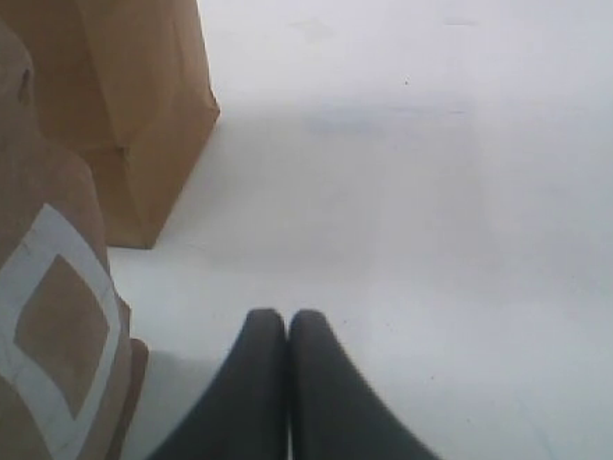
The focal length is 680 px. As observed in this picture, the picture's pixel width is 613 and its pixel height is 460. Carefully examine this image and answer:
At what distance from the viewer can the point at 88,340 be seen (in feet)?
0.81

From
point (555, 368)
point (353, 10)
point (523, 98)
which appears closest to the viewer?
point (555, 368)

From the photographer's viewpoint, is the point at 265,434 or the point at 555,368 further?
the point at 555,368

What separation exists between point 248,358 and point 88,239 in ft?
0.57

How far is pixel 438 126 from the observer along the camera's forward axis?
464 mm

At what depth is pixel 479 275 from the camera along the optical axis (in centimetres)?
35.8

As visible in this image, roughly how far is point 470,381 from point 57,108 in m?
0.23

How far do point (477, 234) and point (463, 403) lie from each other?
0.359 feet

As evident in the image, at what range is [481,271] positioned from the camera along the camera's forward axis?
360 millimetres

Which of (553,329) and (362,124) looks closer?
(553,329)

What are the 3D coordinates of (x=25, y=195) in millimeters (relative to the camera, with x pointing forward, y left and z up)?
(226, 94, 11)

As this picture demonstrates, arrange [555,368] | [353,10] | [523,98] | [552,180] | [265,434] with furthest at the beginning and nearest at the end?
[353,10], [523,98], [552,180], [555,368], [265,434]

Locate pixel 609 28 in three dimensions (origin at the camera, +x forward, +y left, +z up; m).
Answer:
(0.556, -0.243, 0.162)

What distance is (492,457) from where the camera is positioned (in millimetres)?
283

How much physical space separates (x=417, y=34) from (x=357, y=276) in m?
0.29

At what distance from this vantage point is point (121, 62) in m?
0.33

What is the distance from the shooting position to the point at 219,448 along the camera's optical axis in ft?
0.26

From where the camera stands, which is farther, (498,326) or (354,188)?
(354,188)

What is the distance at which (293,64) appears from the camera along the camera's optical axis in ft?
1.78

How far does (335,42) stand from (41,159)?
14.75 inches

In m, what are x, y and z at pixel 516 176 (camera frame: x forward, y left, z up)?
(0.417, -0.125, 0.032)

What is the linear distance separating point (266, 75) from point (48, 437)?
365 mm

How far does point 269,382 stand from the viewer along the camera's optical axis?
0.09m
